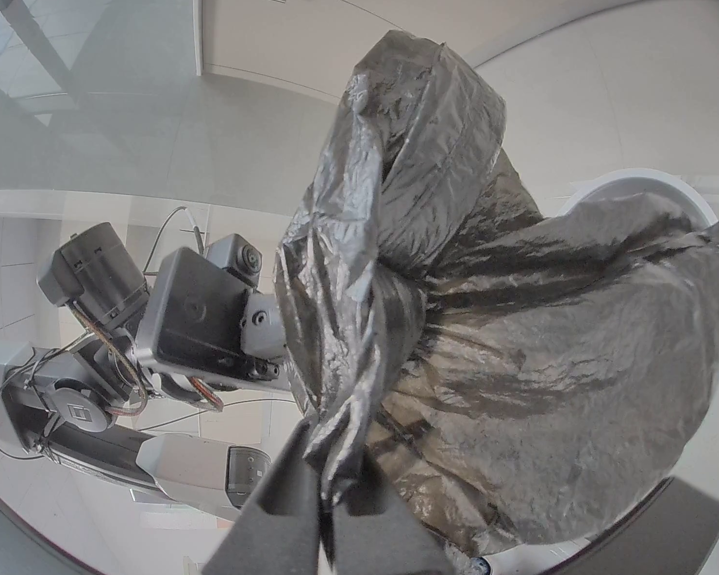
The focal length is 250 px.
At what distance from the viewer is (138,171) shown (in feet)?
1.736

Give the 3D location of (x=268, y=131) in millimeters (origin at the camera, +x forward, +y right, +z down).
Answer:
(715, -289, -523)

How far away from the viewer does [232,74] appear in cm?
60.7

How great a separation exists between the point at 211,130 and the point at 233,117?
87 mm

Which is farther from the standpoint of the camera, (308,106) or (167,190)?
(308,106)

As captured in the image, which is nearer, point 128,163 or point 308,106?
point 128,163

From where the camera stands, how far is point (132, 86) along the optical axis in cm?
45.6

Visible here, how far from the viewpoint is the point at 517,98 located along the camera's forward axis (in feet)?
1.666

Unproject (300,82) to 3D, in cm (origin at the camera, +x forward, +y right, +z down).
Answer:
(68.7, -17.7, -69.4)

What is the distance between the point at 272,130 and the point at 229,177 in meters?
0.220

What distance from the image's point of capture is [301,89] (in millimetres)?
723

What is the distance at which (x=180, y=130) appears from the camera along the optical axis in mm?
575

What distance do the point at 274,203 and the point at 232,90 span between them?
423 mm

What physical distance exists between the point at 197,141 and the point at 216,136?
64mm

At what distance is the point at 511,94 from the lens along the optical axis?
521mm

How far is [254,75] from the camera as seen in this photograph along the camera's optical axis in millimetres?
631

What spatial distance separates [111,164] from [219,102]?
39.8 centimetres

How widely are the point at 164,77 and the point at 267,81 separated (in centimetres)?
35.1

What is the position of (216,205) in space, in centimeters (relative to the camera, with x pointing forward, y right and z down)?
(66.7, -43.0, -25.4)

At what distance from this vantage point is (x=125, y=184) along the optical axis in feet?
1.693
